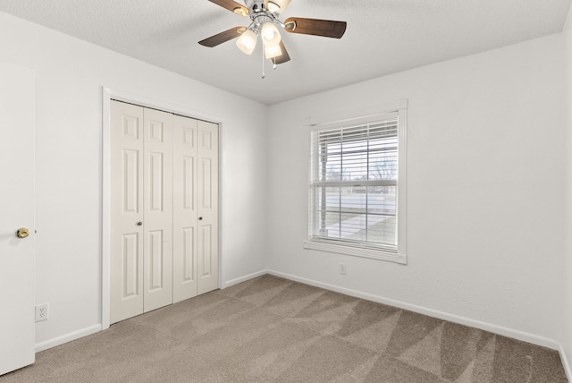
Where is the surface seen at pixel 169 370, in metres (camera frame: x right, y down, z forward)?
(-0.79, 1.21, 1.99)

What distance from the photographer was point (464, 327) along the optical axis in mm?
2586

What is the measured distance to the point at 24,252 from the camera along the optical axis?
6.62 feet

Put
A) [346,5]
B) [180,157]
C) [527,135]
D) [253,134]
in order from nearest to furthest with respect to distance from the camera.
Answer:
[346,5]
[527,135]
[180,157]
[253,134]

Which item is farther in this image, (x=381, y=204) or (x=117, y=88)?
(x=381, y=204)

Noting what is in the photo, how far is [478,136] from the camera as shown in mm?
2584

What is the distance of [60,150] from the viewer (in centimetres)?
229

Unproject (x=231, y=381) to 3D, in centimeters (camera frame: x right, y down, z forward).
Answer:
(-35, 122, 188)

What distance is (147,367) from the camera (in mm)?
2014

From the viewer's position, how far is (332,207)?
3643 millimetres

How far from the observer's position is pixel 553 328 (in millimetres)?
2266

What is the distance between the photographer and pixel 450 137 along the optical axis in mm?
2732

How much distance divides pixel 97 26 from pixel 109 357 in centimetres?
246

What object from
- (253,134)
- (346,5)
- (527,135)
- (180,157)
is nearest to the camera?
(346,5)

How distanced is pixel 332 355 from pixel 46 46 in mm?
3188

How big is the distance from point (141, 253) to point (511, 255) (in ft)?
10.9

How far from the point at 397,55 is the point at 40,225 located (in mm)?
3251

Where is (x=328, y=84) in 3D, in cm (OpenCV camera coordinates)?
(49, -124, 339)

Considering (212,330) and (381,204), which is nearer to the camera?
(212,330)

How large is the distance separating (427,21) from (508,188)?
1510 mm

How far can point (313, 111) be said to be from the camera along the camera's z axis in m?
3.74

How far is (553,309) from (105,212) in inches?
147

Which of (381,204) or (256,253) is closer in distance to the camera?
(381,204)
